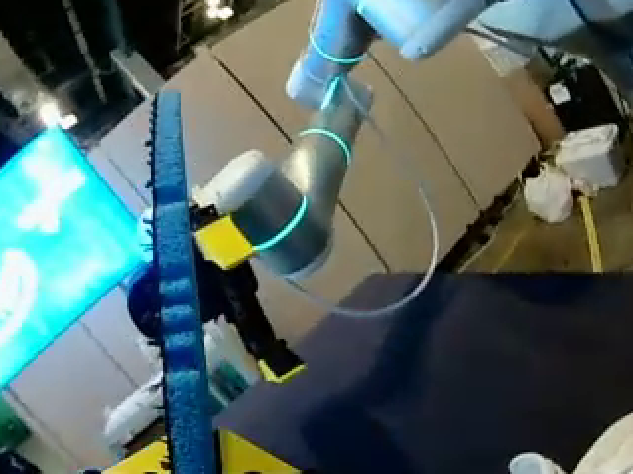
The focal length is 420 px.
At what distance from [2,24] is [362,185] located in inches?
188.36

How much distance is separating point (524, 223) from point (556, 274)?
203.4 cm

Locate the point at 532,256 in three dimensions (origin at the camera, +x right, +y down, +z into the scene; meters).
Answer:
(1.181, 0.080, 2.051)

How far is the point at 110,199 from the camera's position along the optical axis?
1397mm

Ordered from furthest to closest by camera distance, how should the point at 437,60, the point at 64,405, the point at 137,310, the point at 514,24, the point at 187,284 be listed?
1. the point at 437,60
2. the point at 64,405
3. the point at 514,24
4. the point at 137,310
5. the point at 187,284

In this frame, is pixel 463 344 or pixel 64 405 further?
pixel 64 405

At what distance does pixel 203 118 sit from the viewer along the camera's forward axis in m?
2.135

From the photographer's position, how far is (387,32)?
434 millimetres

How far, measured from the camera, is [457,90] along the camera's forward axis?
2.588 meters

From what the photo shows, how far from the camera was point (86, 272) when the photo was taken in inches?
53.02

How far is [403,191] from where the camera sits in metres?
2.481

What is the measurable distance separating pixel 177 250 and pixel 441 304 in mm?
747

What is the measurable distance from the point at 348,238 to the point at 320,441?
5.913 ft

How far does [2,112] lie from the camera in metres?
4.695

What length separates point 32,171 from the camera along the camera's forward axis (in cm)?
127.0

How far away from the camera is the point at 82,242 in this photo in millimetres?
1346

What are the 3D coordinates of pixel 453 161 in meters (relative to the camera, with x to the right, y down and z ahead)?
(0.902, -0.485, 2.597)

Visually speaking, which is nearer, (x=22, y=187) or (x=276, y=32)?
(x=22, y=187)

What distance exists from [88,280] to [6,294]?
0.328 meters

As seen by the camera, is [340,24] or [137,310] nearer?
[137,310]

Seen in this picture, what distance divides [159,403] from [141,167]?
1.247m

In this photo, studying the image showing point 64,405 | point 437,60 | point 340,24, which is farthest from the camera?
point 437,60

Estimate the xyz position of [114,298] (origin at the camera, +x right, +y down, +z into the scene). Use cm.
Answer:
(-115.4, 35.1, 219.2)
